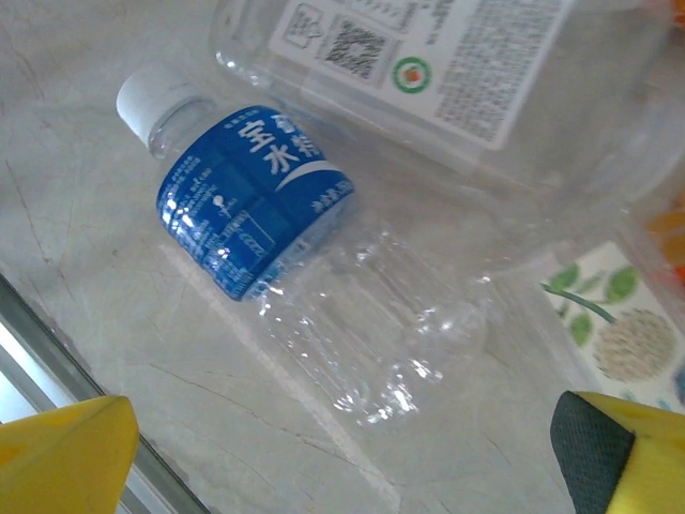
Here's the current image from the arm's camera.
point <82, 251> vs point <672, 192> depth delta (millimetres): 40
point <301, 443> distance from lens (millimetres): 202
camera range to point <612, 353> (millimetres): 130
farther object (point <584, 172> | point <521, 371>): point <521, 371>
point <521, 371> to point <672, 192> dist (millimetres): 95
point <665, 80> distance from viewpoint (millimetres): 171
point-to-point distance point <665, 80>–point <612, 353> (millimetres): 120
